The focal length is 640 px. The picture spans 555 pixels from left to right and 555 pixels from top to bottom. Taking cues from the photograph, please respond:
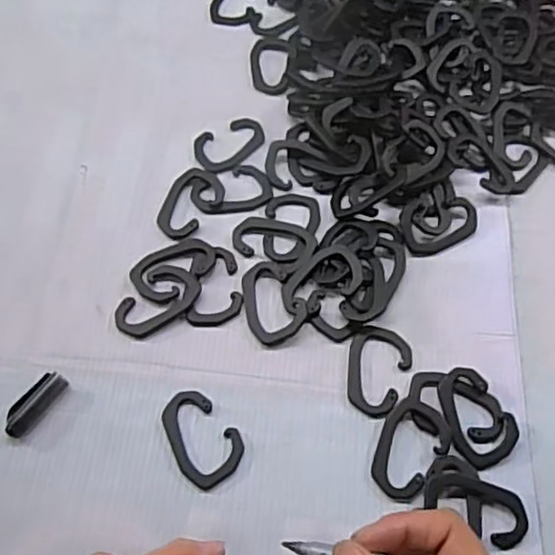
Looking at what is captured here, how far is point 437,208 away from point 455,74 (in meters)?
0.124

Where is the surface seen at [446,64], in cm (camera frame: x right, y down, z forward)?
(12.6, -15.9, 47.6)

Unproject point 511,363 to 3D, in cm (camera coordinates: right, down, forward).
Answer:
(13.6, 5.0, 37.4)

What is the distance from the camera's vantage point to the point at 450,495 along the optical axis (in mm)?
334

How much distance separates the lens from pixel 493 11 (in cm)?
49.9

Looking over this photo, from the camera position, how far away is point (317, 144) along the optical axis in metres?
0.437

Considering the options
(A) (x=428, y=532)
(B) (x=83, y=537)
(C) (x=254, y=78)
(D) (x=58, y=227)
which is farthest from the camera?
(C) (x=254, y=78)

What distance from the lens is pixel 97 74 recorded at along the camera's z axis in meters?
0.480

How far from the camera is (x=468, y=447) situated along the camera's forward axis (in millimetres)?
346

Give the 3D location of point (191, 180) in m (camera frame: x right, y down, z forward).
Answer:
(-0.058, -0.065, 0.428)

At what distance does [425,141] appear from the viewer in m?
0.428

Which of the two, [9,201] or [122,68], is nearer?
[9,201]

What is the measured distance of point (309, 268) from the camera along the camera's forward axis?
15.46 inches

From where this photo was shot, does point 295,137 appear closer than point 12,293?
No

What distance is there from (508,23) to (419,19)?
67 mm

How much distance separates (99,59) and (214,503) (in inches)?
13.46

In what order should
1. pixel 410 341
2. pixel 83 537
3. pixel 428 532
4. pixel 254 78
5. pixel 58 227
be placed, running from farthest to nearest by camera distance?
pixel 254 78
pixel 58 227
pixel 410 341
pixel 83 537
pixel 428 532

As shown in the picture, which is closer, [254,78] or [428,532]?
[428,532]

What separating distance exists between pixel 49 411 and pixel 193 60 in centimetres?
28.5

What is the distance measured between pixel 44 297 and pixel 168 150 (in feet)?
0.439

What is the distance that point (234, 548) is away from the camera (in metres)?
0.320

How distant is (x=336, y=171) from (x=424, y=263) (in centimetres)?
8.4

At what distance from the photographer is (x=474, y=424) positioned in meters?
0.354
